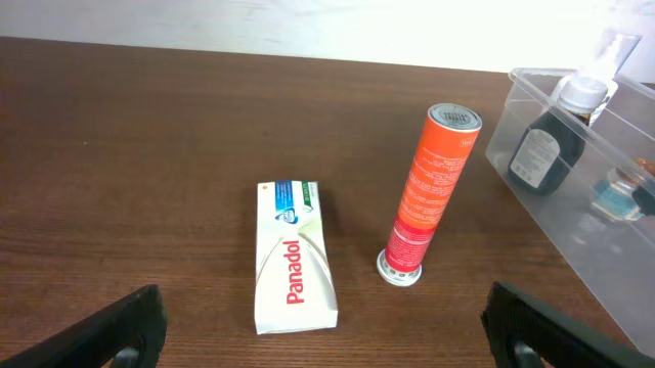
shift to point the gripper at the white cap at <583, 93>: 8.4 inches right and 0.8 inches up
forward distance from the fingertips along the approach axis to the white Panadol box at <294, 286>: 3.6 inches
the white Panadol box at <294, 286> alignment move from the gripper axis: 0.8 inches left and 3.1 inches down
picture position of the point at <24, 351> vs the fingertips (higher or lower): lower
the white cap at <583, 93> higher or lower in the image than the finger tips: higher
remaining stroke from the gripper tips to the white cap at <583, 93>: 8.3 inches
